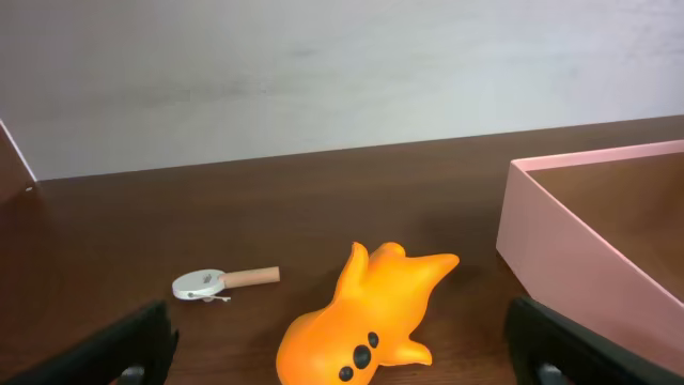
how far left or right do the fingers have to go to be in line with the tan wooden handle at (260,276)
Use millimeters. 81mm left
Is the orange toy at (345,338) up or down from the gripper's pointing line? down
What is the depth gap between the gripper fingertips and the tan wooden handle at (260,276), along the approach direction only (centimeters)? 19.9cm
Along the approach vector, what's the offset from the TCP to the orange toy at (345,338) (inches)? 3.2in
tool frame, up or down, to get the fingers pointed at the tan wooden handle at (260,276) down
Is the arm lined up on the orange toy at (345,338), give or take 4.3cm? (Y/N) N
